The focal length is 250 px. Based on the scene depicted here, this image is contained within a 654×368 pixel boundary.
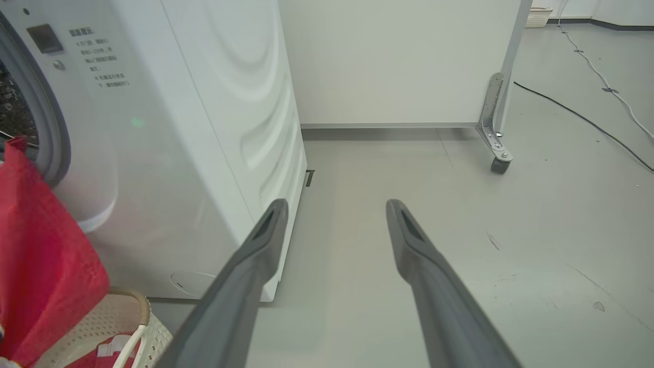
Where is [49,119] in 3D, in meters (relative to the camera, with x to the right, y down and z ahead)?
(-0.273, -0.064, 0.235)

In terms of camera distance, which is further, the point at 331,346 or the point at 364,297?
the point at 364,297

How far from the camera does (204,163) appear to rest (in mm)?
255

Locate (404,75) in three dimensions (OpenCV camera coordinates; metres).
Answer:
(0.226, -0.306, 0.708)

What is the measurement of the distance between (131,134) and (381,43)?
0.64 m

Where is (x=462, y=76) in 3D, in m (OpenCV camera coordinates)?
(0.382, -0.298, 0.690)

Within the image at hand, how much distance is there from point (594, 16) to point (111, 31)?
3.41m

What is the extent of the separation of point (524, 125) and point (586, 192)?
0.36 metres

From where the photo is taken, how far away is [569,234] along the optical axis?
0.52 meters

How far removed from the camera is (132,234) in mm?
324

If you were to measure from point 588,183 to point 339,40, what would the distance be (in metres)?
0.76

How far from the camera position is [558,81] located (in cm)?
115.0

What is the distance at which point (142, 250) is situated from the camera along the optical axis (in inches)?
13.69

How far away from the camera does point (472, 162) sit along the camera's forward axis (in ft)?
2.44

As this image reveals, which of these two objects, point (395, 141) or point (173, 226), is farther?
point (395, 141)

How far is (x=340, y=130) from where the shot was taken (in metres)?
0.95

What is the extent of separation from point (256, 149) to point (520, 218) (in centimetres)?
59.7

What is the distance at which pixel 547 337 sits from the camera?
37.9cm

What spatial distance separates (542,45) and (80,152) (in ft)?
7.74

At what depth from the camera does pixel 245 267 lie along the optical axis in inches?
2.88

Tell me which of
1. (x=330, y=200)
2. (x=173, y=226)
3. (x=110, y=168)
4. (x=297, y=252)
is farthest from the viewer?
(x=330, y=200)

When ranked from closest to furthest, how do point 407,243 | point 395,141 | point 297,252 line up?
1. point 407,243
2. point 297,252
3. point 395,141
